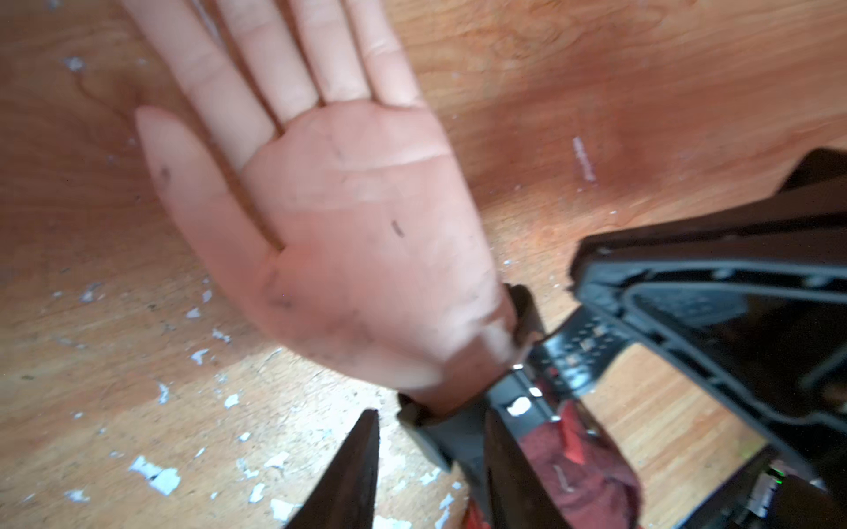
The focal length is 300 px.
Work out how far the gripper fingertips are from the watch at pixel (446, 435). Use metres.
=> 0.014 metres from the fingertips.
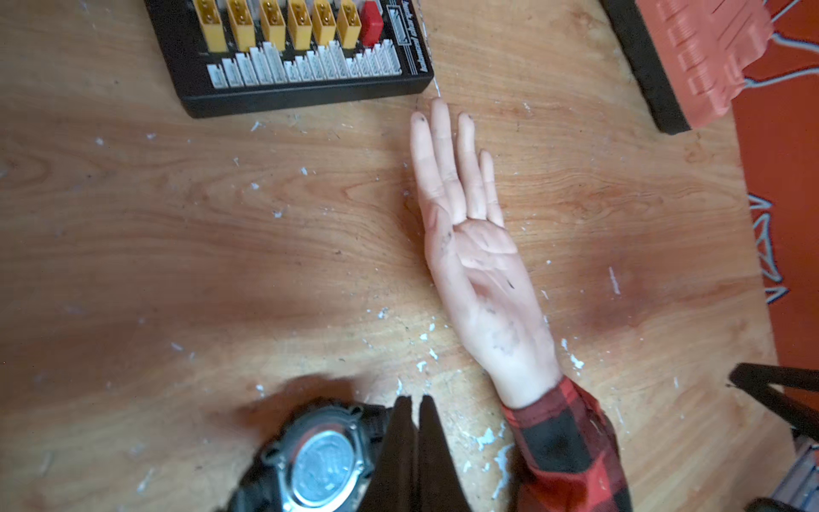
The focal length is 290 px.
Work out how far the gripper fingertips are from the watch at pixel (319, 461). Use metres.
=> 0.076 metres from the fingertips.
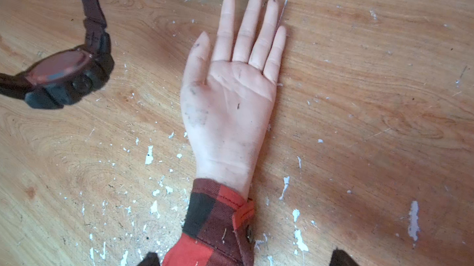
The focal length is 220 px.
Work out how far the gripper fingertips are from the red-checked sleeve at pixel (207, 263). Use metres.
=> 0.070 metres from the fingertips.
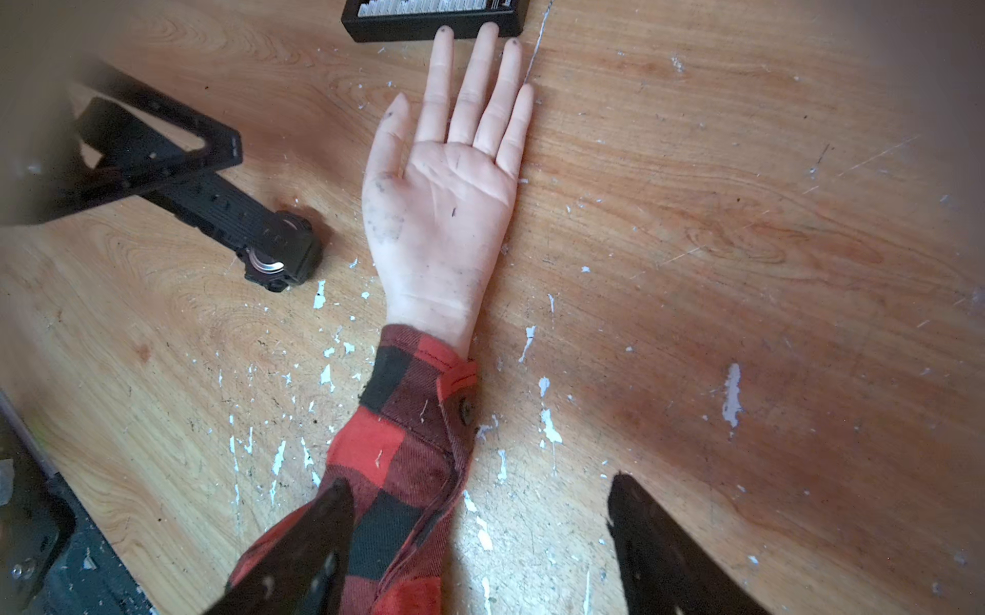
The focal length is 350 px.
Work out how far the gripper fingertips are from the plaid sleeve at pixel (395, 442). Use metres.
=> 0.075 metres from the fingertips.
